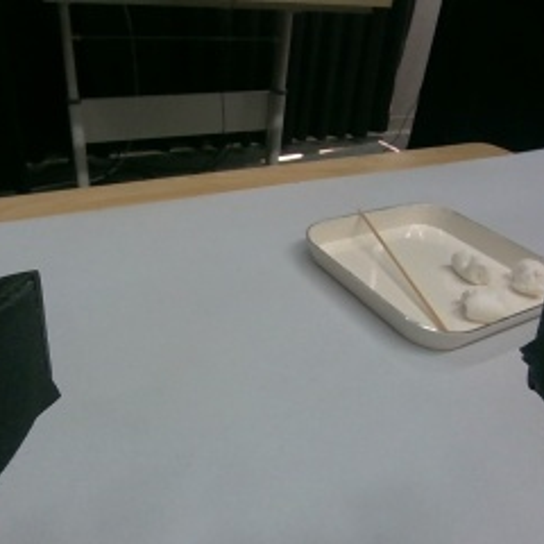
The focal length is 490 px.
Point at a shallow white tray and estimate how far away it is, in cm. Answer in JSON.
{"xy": [425, 230], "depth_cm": 42.7}
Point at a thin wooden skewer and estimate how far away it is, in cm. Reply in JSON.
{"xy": [400, 266], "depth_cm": 37.0}
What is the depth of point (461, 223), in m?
0.414
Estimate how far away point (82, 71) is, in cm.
163.6
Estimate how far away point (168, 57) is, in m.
1.745
